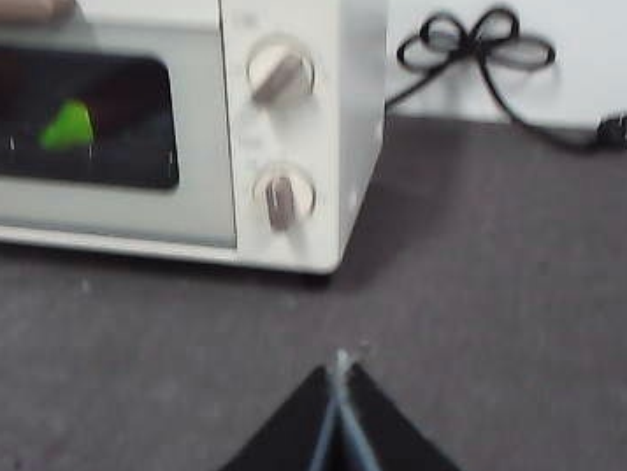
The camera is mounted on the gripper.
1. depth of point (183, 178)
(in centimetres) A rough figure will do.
48 cm.
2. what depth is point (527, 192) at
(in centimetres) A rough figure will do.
65 cm.
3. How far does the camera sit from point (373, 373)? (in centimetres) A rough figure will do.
44 cm.
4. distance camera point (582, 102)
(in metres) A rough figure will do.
0.78 m.
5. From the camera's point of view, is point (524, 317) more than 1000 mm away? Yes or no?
No.
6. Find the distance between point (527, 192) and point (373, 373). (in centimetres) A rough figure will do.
28 cm.
